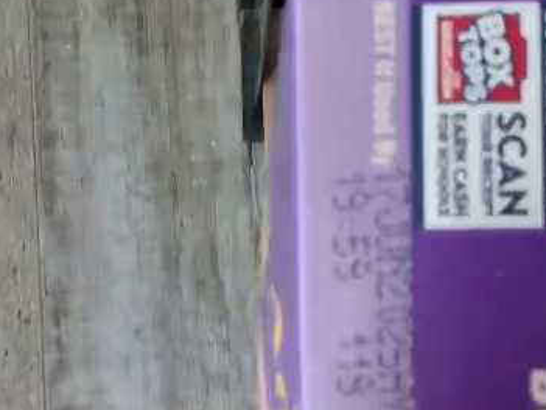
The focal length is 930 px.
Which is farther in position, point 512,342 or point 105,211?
point 105,211

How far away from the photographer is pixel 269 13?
0.797ft

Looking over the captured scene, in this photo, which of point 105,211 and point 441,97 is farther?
point 105,211

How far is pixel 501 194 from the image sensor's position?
106 millimetres

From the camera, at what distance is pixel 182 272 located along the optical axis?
37.4cm

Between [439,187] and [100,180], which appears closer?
[439,187]

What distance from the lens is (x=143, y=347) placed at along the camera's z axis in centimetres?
36.9

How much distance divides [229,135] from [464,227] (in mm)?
279

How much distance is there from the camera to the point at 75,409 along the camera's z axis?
36.5cm

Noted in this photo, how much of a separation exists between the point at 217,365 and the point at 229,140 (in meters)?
0.09

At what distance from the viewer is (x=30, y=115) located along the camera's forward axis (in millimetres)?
376

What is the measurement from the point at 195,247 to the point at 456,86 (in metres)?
0.27

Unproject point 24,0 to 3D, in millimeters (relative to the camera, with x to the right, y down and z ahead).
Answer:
(-101, -83, 381)

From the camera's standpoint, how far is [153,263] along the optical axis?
14.70 inches

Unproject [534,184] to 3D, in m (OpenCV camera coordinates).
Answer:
(0.029, -0.002, 0.107)

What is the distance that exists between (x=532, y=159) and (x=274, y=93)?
20.3 cm

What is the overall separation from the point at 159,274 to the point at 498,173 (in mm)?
277

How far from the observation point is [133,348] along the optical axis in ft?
1.21

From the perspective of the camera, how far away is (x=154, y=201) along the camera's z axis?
37.6 cm

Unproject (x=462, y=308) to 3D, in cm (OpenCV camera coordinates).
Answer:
(2.1, 1.2, 10.6)

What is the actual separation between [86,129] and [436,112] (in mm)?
286
